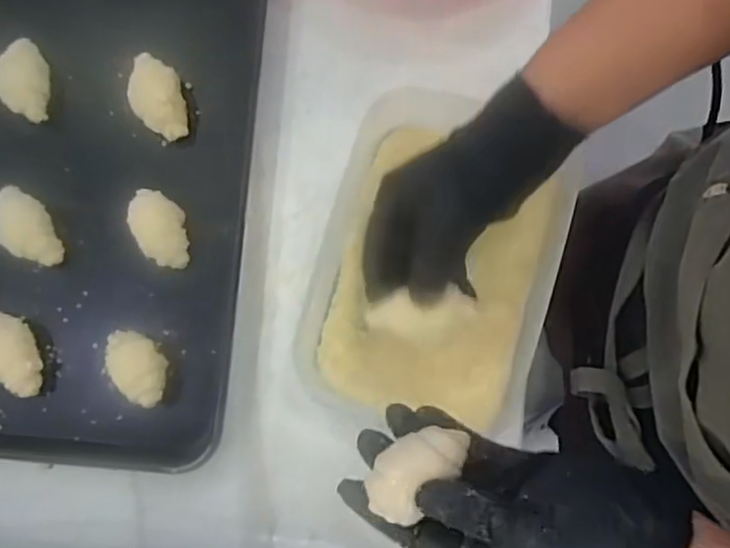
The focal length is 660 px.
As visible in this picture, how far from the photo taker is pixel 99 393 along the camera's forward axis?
50.2 cm

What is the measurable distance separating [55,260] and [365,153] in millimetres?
256

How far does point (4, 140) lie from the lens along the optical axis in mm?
538

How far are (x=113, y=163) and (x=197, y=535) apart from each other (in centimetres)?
29.1

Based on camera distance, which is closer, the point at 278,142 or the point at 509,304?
the point at 509,304

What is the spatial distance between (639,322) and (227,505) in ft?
1.049

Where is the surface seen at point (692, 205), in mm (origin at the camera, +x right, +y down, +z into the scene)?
(202, -42, 410)

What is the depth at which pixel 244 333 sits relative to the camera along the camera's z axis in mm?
501

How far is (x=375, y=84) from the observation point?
52.7 centimetres

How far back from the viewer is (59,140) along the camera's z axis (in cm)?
53.3

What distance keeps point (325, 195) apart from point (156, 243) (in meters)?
0.132

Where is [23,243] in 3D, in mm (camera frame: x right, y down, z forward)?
(-259, -23, 504)

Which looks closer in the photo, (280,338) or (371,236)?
(371,236)

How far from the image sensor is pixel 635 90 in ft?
1.209

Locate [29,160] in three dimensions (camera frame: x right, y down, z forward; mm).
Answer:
(-270, -92, 534)

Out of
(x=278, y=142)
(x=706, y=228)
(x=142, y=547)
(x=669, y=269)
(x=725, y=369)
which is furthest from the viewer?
(x=278, y=142)

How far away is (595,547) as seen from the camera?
0.312m

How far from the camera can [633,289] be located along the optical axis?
17.31 inches

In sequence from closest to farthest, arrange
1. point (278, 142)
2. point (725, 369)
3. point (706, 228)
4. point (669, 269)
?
point (725, 369) < point (706, 228) < point (669, 269) < point (278, 142)

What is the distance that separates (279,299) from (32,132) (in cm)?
24.4

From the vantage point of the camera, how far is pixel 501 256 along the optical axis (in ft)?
1.575

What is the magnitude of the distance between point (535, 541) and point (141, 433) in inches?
11.94

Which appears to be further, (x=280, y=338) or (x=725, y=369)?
(x=280, y=338)
